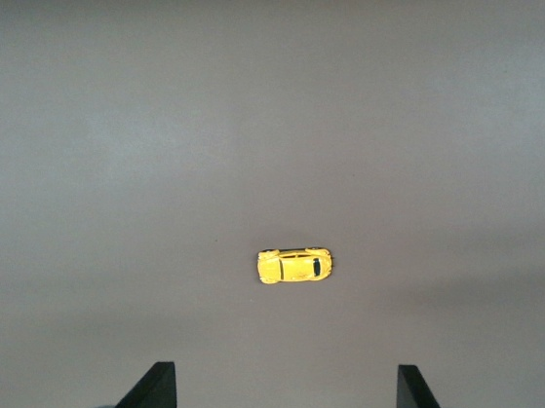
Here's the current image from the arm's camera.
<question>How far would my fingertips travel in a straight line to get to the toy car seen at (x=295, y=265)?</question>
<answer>I'd put it at 35.7 centimetres.</answer>
